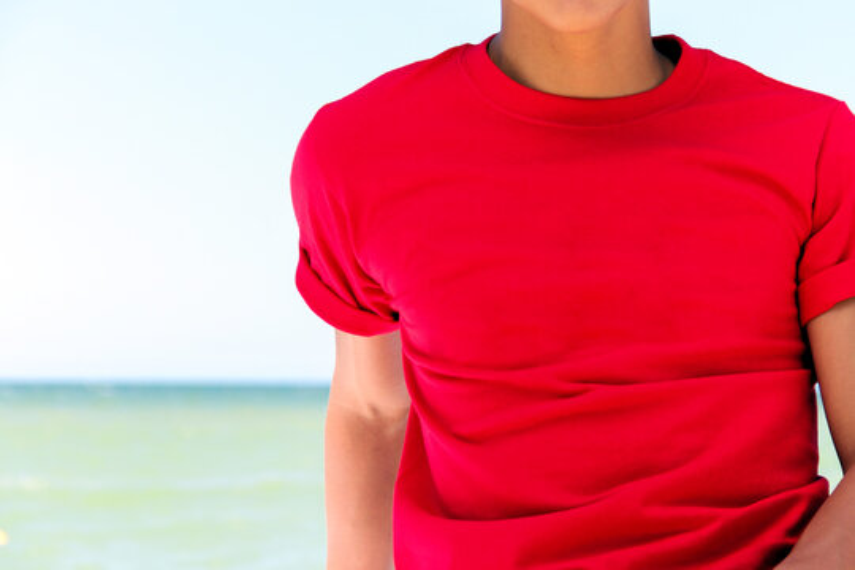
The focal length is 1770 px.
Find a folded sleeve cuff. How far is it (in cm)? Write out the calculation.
Pixel: (338, 304)
Endpoints: (295, 277), (391, 331)
Size in pixels = sqrt((391 - 295)^2 + (331 - 277)^2) = 110 px
Actual size: about 9.5 cm
Distance = focal length * actual size / size in pixels = 1770 * 9.5 / 110 = 152.9 cm
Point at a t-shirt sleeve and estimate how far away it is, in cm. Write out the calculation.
Pixel: (331, 243)
Endpoints: (303, 133), (357, 333)
Size in pixels = sqrt((357 - 303)^2 + (333 - 133)^2) = 207 px
Actual size: about 17.4 cm
Distance = focal length * actual size / size in pixels = 1770 * 17.4 / 207 = 148.8 cm
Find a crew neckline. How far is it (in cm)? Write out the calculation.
Pixel: (583, 105)
Endpoints: (478, 92), (700, 79)
Size in pixels = sqrt((700 - 478)^2 + (92 - 79)^2) = 222 px
Actual size: about 17.6 cm
Distance = focal length * actual size / size in pixels = 1770 * 17.6 / 222 = 140.3 cm
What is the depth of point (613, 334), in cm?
134.4
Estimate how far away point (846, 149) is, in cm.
136.9
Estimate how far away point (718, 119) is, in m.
1.393
